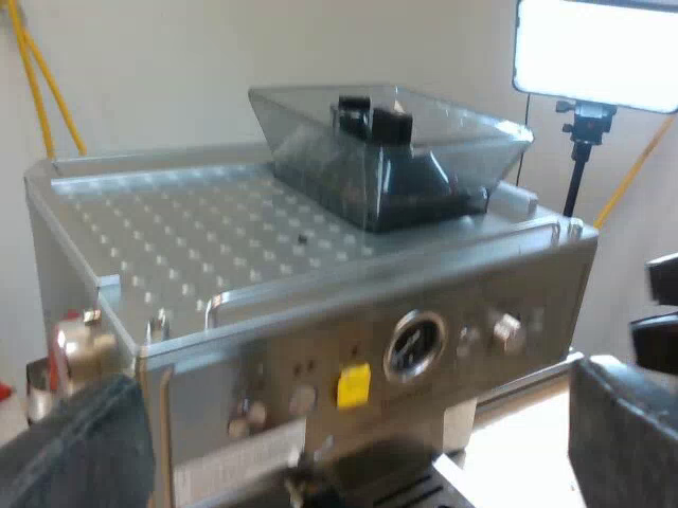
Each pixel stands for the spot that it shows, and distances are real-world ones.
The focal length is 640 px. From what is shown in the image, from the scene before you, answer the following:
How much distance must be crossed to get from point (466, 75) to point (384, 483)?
2.631ft

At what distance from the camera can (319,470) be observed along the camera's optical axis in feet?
1.237

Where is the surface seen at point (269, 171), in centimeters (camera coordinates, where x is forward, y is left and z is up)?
(47.2, 5.7, 7.2)

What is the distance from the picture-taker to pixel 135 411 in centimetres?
11.4

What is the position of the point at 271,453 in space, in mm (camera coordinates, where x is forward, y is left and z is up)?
(318, 37, -91)

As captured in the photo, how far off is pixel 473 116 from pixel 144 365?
31.2 cm

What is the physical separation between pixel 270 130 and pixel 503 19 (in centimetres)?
81.5

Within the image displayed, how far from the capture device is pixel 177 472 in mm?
286

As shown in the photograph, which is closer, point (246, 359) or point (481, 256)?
point (246, 359)

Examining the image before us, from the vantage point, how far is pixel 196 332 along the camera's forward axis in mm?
271

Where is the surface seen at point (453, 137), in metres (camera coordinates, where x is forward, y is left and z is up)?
(0.411, -0.068, 0.085)

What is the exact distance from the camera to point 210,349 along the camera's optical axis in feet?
0.893

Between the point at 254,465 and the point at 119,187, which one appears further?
the point at 119,187

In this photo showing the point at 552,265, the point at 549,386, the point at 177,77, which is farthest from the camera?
the point at 177,77

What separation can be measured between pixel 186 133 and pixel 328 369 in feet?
2.346

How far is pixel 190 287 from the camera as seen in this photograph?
0.306 meters

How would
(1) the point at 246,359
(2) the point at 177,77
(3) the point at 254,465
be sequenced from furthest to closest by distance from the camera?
(2) the point at 177,77 > (3) the point at 254,465 > (1) the point at 246,359

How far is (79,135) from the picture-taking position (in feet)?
2.893

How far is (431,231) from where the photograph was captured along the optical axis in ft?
1.306

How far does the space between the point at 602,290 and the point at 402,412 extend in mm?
1062

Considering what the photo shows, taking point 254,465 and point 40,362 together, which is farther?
point 40,362

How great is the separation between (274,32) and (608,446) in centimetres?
93.4

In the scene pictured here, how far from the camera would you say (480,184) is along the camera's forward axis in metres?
0.429
